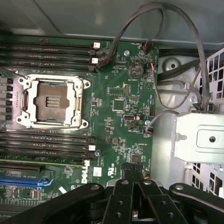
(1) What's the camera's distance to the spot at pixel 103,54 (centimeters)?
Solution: It's 25.8 cm away.
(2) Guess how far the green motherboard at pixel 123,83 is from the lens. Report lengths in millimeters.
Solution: About 258 mm from the camera.
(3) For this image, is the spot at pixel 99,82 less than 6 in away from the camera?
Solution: nope
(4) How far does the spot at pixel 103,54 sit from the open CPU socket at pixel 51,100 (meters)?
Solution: Best guess: 0.097 m.
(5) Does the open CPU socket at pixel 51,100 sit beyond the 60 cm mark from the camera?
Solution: nope
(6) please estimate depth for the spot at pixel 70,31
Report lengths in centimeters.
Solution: The depth is 24.5 cm.
